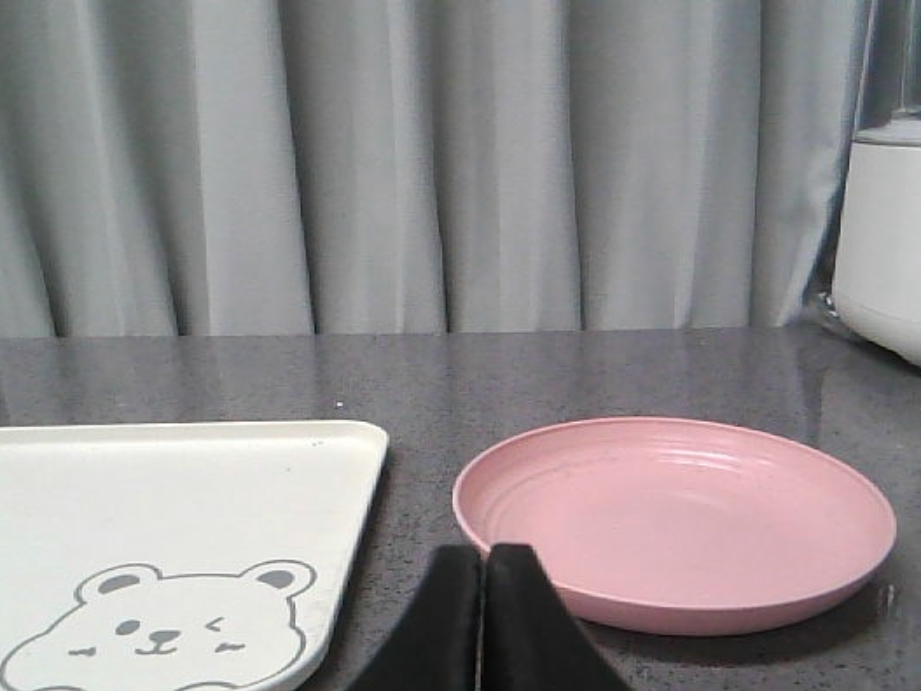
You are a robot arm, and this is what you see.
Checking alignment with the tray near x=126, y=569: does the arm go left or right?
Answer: left
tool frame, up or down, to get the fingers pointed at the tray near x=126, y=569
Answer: down
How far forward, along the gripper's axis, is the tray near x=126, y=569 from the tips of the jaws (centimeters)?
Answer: roughly 24.3 cm
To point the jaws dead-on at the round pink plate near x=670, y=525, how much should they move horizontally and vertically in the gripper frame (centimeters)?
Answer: 9.3 cm right, 13.7 cm down
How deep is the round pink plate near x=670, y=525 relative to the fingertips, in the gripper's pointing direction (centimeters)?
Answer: roughly 26.3 cm
